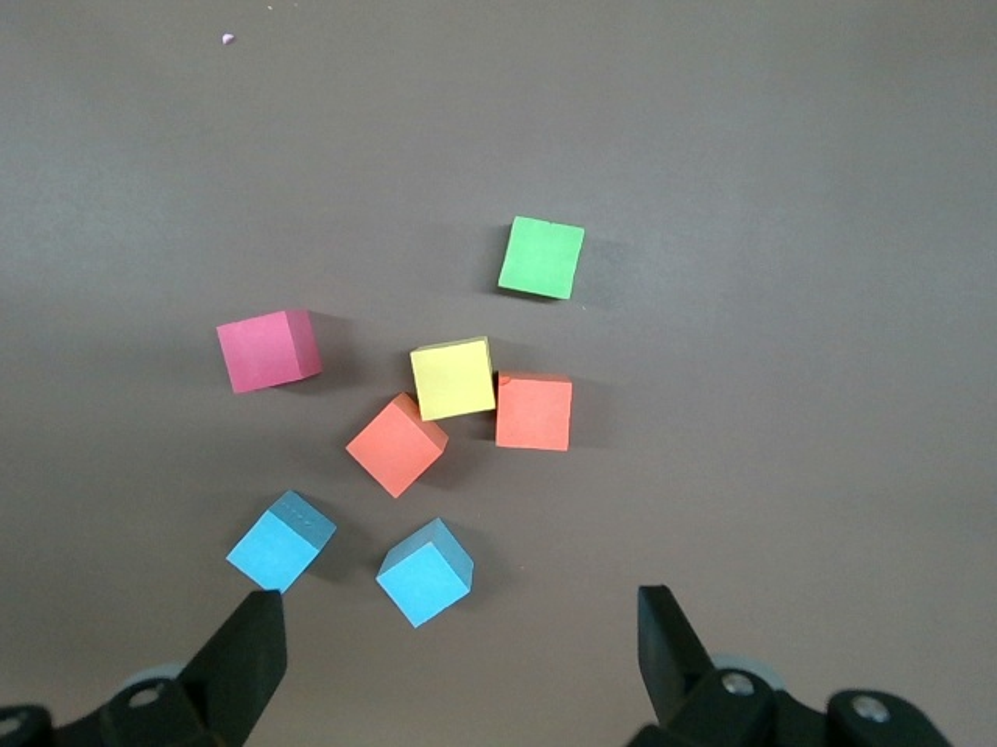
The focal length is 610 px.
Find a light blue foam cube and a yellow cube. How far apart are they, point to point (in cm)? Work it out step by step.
Light blue foam cube: pixel (427, 568), depth ≈ 52.9 cm
Yellow cube: pixel (452, 372), depth ≈ 50.4 cm
Gap in the image plane ≈ 17.4 cm
Depth gap = 52.9 - 50.4 = 2.5 cm
Distance = √(gap in the image plane² + depth gap²) = √(17.4² + 2.5²) = 17.6 cm
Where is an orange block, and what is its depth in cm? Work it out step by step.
Pixel: (396, 447)
Edge pixels: (374, 420), (425, 470)
Size in pixels = √((425 - 374)² + (470 - 420)²) = 71 px
Real size ≈ 6.1 cm
Depth = focal length × real size / size in pixels = 610 × 6.1 / 71 = 52.4 cm
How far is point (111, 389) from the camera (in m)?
0.563
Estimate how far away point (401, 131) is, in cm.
53.3
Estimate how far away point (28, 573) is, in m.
0.586
